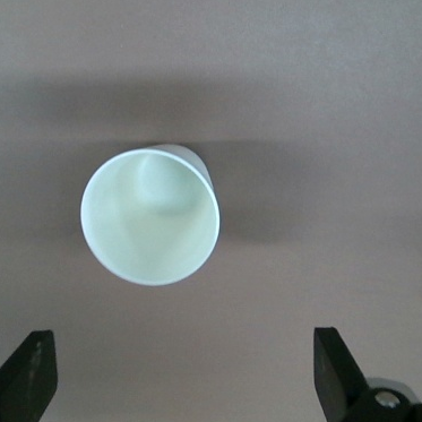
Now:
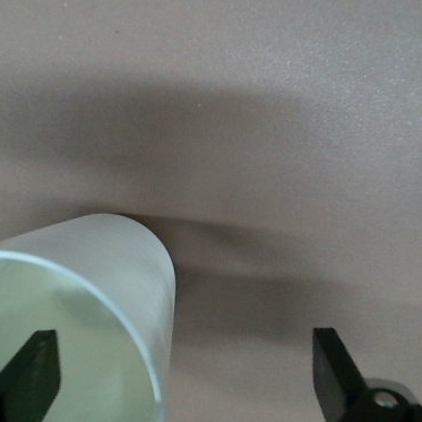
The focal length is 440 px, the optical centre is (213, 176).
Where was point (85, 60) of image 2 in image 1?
[138, 57]
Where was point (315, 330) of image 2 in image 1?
on the gripper
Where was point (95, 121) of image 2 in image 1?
[149, 92]
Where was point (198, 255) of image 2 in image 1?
[220, 161]
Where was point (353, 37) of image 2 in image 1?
[291, 21]
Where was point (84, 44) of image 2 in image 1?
[136, 47]
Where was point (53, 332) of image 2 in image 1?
on the gripper
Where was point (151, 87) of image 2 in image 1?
[179, 67]
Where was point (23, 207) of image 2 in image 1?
[113, 150]
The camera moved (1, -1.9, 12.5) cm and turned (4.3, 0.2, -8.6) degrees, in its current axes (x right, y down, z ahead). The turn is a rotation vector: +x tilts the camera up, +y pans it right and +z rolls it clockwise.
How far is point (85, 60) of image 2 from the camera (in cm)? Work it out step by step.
Same point in image 1: (138, 57)
Lens distortion: small
Without the rotation = (138, 57) rotated by (-4.3, -0.2, 8.6) degrees = (154, 82)
Disparity in x = 154 - 85 = 69 px
Pixels from centre = 154 - 213 = -59 px
Depth = (focal length × move right - pixels from centre × move ahead) / disparity = (440 × 1 - (-59) × 12.5) / 69 = (440 - (-737.5)) / 69 = 1177.5 / 69 = 17.1 cm
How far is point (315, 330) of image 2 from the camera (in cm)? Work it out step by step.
Same point in image 1: it moves with the camera, so can't triangulate
Depth ≈ 14.4 cm
